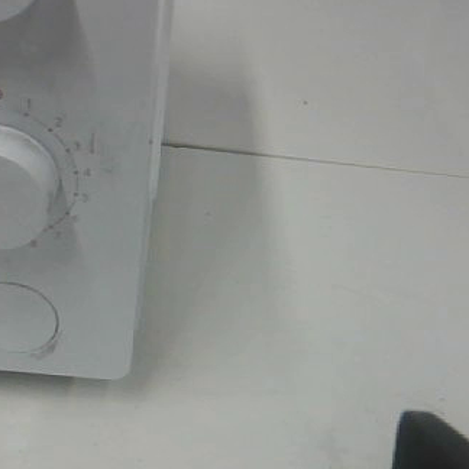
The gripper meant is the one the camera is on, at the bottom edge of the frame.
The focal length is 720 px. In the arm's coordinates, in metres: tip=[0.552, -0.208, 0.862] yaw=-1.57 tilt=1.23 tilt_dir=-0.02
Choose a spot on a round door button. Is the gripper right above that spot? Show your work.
Round door button: at (9, 317)
Going straight down, the gripper lands: below the picture
Error right in the picture ≈ -0.060 m
Error up in the picture ≈ 0.124 m
Picture right, in the arm's axes = (cos(yaw), sin(yaw)) = (cos(-1.57), sin(-1.57)) = (0.001, -1.000)
Picture up, in the arm's axes = (-sin(yaw), cos(yaw)) = (1.000, 0.001)
Move = error right · picture right + error up · picture up = -0.060 · (0.001, -1.000) + 0.124 · (1.000, 0.001) = (0.124, 0.060) m
New position = tip + move = (0.552, -0.208) + (0.124, 0.060) = (0.676, -0.148) m
Length of the move = √(0.124² + 0.060²) = 0.138 m
Lined up (within 0.02 m)? 0.138 ≥ 0.02, so no
